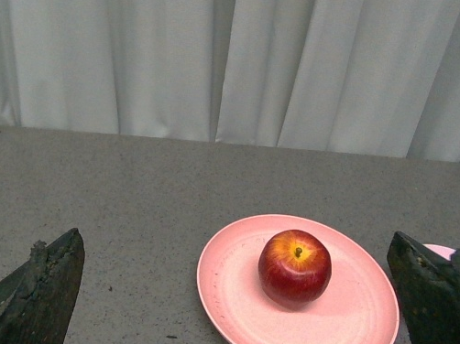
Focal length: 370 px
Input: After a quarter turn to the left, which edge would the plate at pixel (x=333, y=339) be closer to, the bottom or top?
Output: top
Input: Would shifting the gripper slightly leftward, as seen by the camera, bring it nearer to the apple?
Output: no
